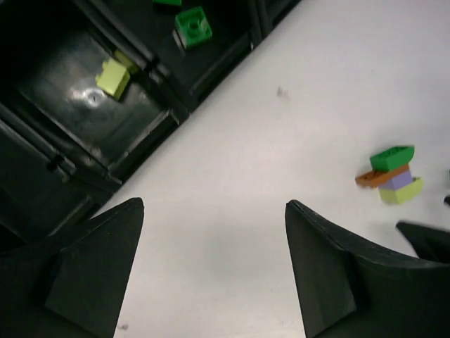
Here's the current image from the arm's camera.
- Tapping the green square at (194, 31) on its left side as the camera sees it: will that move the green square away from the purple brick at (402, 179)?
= no
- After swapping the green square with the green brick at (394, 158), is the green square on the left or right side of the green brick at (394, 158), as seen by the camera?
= right
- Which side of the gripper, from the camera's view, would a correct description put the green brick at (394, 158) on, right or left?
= right
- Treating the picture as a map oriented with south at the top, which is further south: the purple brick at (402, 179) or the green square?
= the green square
